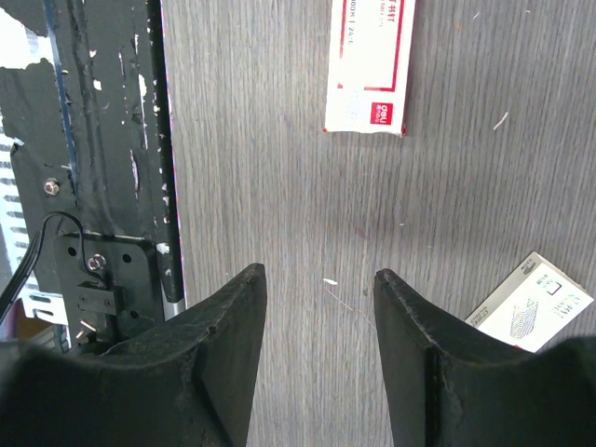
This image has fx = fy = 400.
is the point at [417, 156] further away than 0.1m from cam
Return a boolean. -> True
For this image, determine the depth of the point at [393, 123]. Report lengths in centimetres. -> 18.5cm
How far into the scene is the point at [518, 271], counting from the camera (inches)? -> 7.9in
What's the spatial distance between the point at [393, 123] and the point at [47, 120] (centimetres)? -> 20.5cm
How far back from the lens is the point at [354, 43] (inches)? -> 7.0in
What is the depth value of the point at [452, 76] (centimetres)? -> 18.6cm
